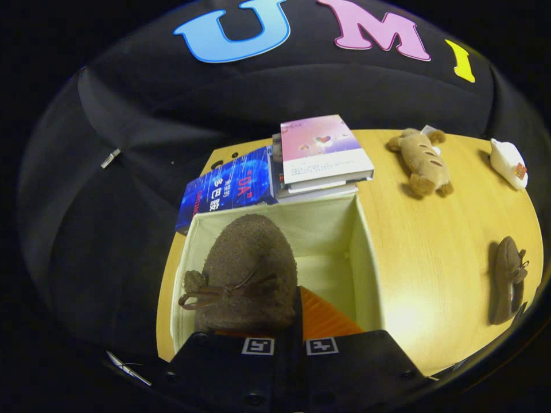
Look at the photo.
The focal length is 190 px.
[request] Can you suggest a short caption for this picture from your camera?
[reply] Gripper over a bin on a cluttered table
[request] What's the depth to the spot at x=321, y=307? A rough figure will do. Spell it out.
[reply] One hundred one millimetres
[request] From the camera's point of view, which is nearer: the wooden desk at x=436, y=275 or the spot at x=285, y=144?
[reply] The wooden desk at x=436, y=275
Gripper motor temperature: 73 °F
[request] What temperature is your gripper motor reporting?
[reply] My gripper motor is reporting 73 °F.
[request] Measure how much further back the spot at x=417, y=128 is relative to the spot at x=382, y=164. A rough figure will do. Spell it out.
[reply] Eighty-six millimetres
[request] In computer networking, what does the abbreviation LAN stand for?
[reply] Local area network
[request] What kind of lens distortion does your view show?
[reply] Wide-angle fisheye distortion
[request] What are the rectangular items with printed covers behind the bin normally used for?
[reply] Reading
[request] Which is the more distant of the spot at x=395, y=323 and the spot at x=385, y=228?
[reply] The spot at x=385, y=228
